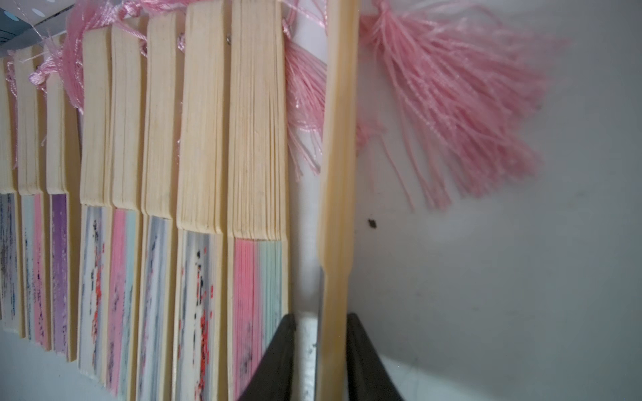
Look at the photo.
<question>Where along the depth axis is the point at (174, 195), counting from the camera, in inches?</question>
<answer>4.6in.</answer>
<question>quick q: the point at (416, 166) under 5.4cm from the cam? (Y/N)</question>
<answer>N.</answer>
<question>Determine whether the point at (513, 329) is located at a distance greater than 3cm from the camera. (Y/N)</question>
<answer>Y.</answer>
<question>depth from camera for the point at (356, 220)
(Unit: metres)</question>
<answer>0.094m.</answer>
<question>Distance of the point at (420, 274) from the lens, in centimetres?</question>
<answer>8.6cm.</answer>
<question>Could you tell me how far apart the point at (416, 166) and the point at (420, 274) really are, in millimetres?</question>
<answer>38mm.</answer>
